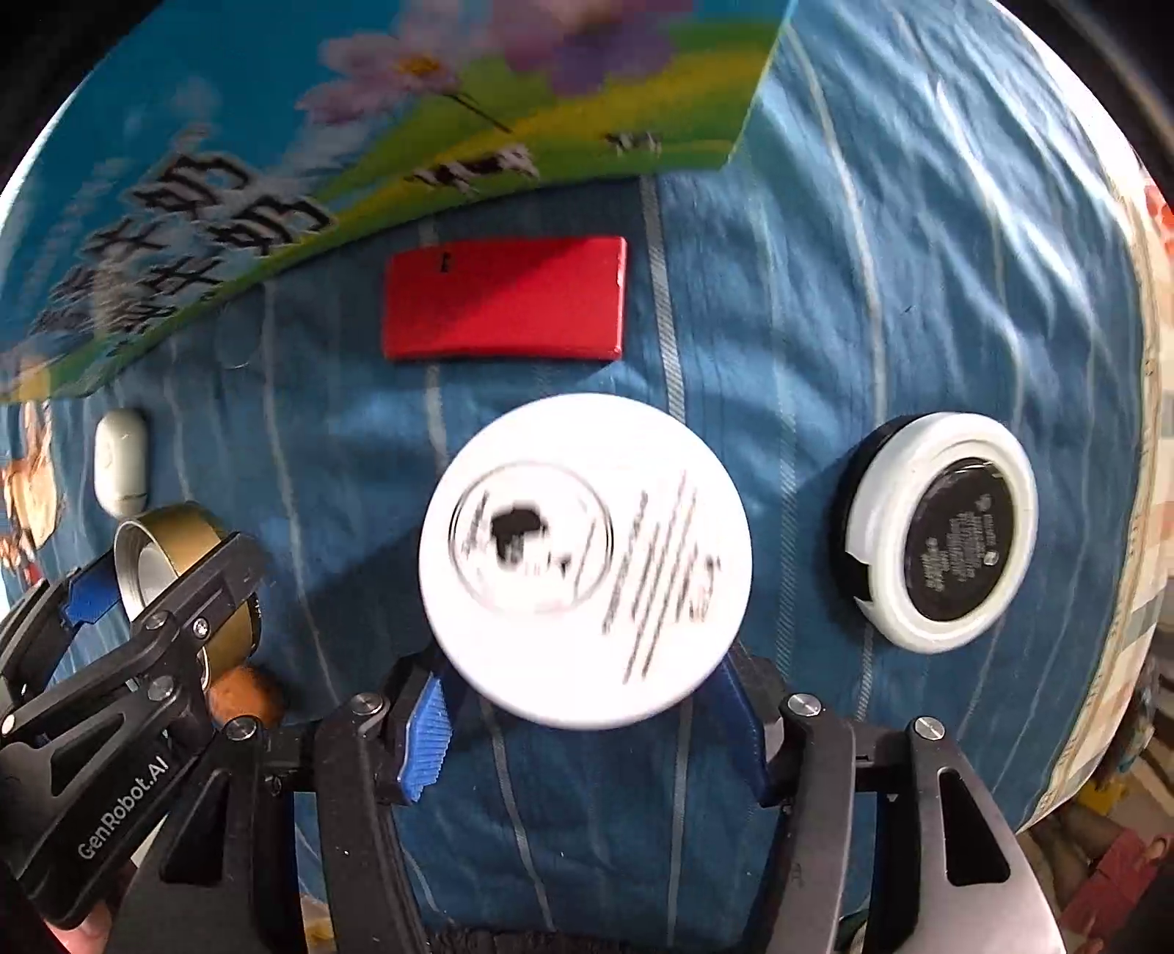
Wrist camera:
how wide would u say the white cream jar near (x=587, y=557) is
(1) 0.123 meters (2) 0.061 meters (3) 0.031 meters
2
How far would I have to move to get from the red flat case near (x=505, y=298) to the white-rimmed black compact near (x=947, y=539) in a straight line?
(1) 0.084 meters (2) 0.154 meters
2
Estimate how far from the lens the red flat case near (x=505, y=298) is.
(1) 0.082 meters (2) 0.123 meters
2
Find the depth of the white cream jar near (x=587, y=557).
(1) 0.256 meters (2) 0.043 meters (3) 0.078 meters (4) 0.142 meters
3
depth from camera for the white-rimmed black compact near (x=947, y=539)
(1) 0.105 meters (2) 0.201 meters
1
